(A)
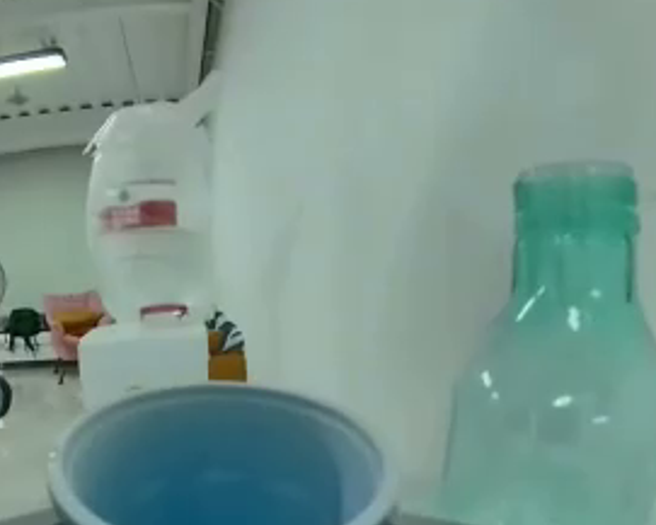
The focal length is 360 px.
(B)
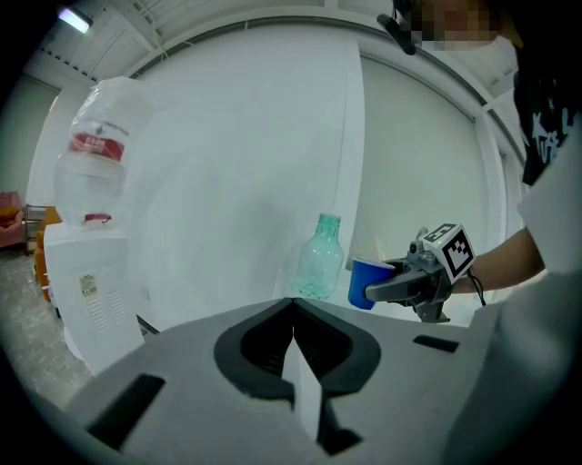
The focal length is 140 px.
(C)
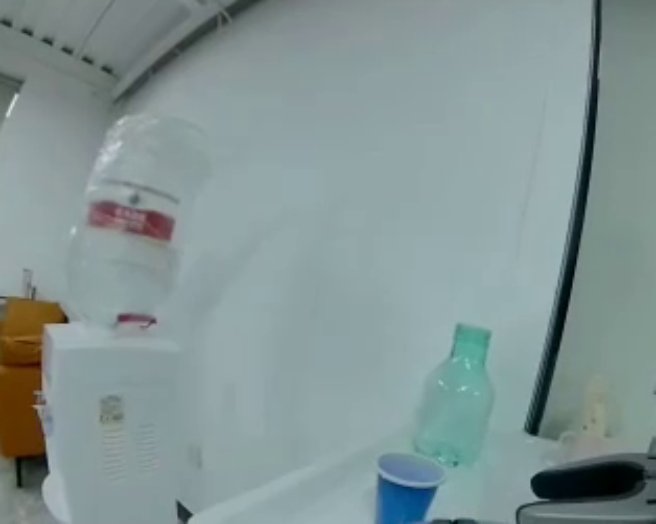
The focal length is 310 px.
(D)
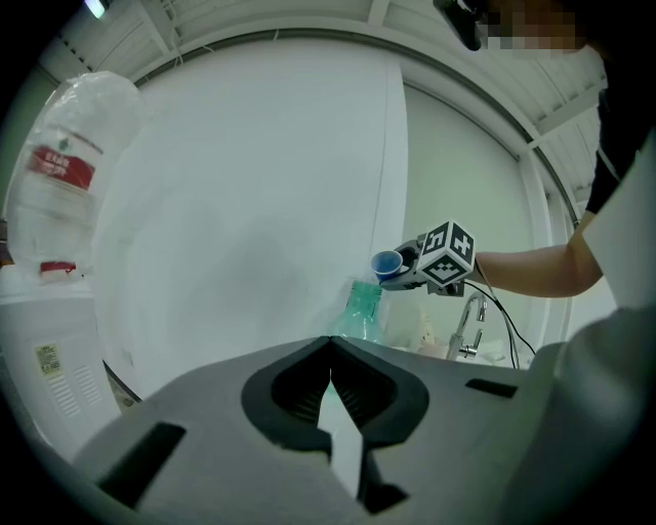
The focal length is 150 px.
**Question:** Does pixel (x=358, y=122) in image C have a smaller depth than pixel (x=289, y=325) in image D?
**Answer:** no

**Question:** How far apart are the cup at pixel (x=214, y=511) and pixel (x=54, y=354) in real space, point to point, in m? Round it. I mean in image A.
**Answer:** 4.1

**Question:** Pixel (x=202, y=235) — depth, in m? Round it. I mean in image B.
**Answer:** 0.5

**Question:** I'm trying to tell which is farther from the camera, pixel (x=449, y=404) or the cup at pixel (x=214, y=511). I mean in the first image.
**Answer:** pixel (x=449, y=404)

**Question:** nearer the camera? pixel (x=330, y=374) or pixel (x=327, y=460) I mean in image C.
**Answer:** pixel (x=327, y=460)

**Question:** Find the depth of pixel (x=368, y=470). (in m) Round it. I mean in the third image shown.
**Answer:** 0.4

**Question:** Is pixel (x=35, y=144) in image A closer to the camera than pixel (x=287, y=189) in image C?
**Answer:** no

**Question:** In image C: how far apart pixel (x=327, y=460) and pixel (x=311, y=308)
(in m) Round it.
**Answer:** 0.5

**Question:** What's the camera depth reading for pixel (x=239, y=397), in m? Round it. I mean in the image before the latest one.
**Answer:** 1.0

